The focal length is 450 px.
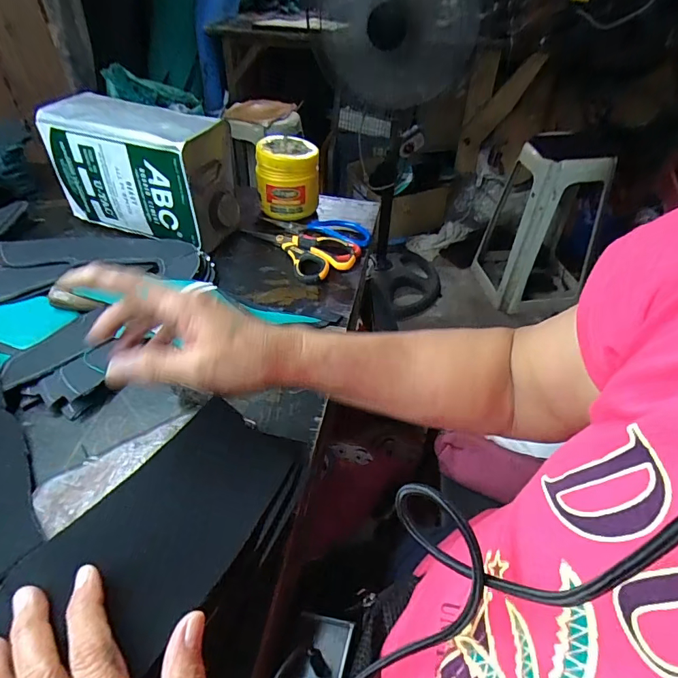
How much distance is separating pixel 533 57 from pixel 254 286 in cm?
147.8

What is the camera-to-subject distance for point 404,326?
1649mm

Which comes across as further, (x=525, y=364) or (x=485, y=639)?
(x=525, y=364)

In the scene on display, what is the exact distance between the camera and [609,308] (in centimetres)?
24.5

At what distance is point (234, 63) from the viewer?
7.185 ft

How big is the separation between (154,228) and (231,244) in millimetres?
107

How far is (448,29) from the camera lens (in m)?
1.778

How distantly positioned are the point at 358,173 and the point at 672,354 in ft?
6.449

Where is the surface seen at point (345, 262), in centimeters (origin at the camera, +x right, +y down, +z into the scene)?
(0.9, -10.1, 59.6)

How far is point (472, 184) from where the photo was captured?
73.13 inches

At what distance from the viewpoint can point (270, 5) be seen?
2371mm

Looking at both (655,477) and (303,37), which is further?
(303,37)

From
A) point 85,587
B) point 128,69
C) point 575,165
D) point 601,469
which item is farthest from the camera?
point 128,69

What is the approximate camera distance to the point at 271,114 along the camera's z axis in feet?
5.351

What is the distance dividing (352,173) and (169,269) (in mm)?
1593

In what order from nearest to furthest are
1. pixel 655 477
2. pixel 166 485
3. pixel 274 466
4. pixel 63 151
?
pixel 655 477
pixel 166 485
pixel 274 466
pixel 63 151

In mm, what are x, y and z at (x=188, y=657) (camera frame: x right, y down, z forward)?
(-75, 159, 225)

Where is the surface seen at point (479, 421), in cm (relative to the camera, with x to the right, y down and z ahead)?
(11.3, 6.6, 36.4)

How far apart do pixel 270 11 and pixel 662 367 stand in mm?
2838

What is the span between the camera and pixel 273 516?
32.2 centimetres

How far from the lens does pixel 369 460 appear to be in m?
0.701

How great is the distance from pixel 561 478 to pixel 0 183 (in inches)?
33.39

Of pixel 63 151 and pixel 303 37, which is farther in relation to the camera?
pixel 303 37
